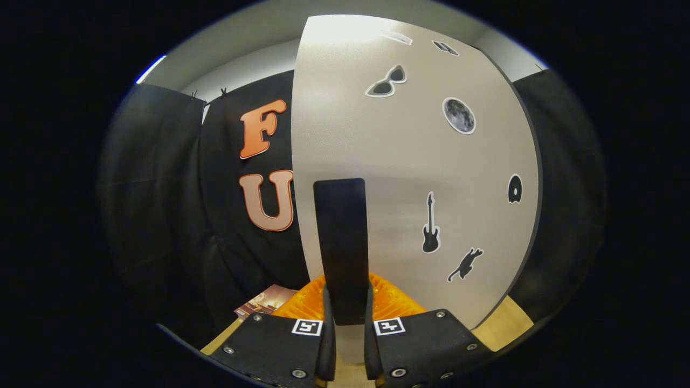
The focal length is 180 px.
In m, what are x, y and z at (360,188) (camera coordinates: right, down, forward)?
(0.008, -0.010, 0.121)

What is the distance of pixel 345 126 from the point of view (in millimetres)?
165

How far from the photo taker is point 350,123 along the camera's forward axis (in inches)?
6.51

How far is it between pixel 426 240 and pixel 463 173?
0.329ft

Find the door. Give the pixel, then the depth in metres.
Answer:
[415,161], 0.172 metres

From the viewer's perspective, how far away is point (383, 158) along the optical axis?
6.70 inches

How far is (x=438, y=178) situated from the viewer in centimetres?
17.5

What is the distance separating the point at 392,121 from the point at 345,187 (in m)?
0.109

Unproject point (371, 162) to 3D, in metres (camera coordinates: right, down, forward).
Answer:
(0.021, -0.044, 0.170)

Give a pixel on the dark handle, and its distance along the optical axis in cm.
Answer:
(340, 237), 12.2 cm

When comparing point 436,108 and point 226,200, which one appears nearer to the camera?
point 436,108

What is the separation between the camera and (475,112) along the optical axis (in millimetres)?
169

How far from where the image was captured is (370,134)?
0.167 metres

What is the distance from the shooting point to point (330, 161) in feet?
0.548

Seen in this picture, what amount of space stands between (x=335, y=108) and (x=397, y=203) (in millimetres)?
133

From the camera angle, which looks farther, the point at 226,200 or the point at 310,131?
the point at 226,200

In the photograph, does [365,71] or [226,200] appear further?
[226,200]

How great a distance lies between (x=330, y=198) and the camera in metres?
0.120

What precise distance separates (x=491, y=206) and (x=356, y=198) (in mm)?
194
